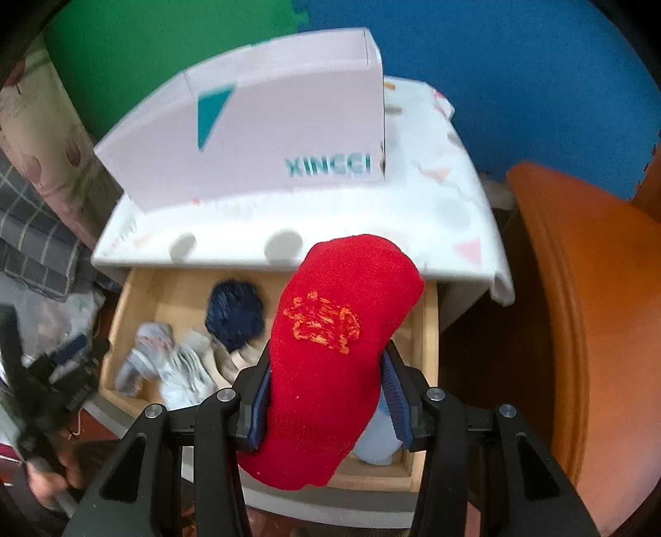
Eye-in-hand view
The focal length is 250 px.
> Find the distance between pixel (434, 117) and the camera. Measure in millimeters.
269 mm
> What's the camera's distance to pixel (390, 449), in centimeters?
19.9 cm
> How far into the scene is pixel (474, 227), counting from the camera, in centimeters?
18.8 cm
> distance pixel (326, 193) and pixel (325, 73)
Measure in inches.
4.4 in
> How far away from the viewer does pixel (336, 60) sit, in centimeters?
11.5 cm
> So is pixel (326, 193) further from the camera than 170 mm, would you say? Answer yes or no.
yes
